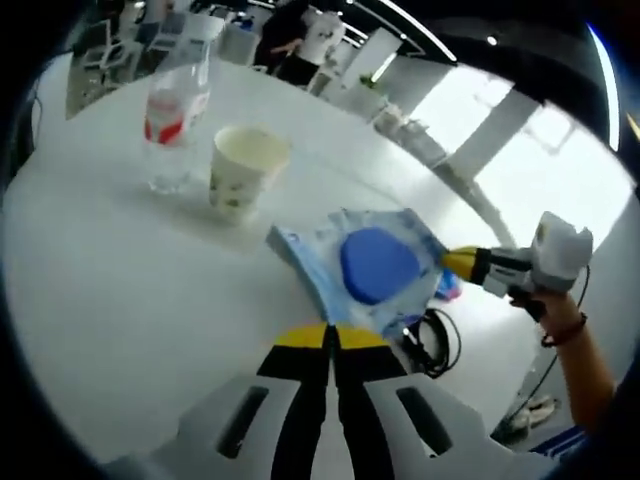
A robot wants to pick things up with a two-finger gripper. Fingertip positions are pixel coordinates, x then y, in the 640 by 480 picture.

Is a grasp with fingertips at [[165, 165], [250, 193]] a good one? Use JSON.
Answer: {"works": false, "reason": "finger_hits_object"}

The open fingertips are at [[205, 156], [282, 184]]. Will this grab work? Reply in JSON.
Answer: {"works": true}

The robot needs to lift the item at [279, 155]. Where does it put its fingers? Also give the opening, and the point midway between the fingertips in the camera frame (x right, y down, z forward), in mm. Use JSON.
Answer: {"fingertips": [[200, 157], [286, 184]], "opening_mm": 90, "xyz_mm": [-80, -60, 182]}

